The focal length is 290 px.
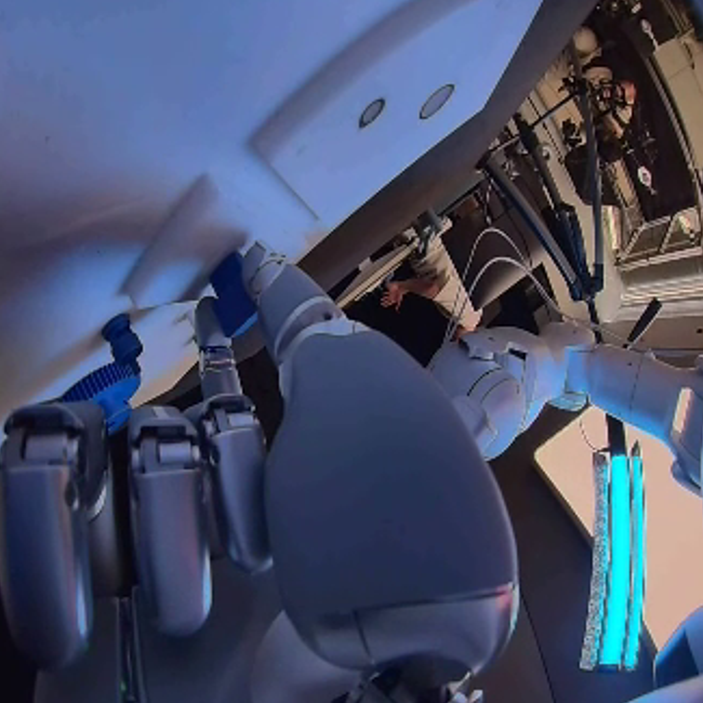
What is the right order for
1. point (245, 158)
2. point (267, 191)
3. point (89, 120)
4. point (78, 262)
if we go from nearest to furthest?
point (89, 120)
point (78, 262)
point (245, 158)
point (267, 191)

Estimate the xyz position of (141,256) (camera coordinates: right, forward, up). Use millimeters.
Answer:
(-72, 83, 29)

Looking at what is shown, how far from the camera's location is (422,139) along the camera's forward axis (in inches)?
7.04

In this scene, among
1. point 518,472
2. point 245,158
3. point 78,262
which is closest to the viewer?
point 78,262

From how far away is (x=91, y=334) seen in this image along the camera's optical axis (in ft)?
0.294

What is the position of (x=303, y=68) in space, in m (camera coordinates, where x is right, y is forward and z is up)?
(-0.010, 0.071, 0.067)

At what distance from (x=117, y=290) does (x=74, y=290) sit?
0.83 inches

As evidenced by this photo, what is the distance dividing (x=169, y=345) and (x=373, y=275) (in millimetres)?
1451

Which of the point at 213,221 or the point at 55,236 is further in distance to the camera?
the point at 213,221

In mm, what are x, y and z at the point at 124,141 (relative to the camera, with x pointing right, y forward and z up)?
(-48, 46, 40)

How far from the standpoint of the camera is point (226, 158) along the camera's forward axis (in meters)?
0.080

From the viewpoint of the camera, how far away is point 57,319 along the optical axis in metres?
0.065

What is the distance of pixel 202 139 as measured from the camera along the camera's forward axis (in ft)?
0.217

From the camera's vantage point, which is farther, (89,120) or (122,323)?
(122,323)

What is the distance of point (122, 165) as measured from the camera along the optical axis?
0.050m

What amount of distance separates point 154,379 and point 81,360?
0.413 feet

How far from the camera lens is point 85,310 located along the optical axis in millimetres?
76

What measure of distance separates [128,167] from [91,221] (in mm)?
16

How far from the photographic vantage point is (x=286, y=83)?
0.236ft

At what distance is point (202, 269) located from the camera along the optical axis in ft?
0.391

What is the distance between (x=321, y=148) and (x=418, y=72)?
49 millimetres

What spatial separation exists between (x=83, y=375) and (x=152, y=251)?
77 mm

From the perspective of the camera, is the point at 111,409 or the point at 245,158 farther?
the point at 111,409
